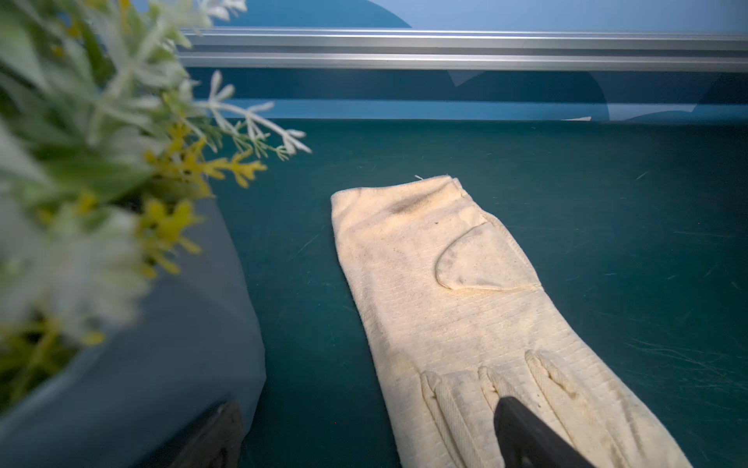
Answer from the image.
Moving straight along its axis, the tool tip reaches the level of the beige glove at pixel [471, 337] after 7.0 centimetres.
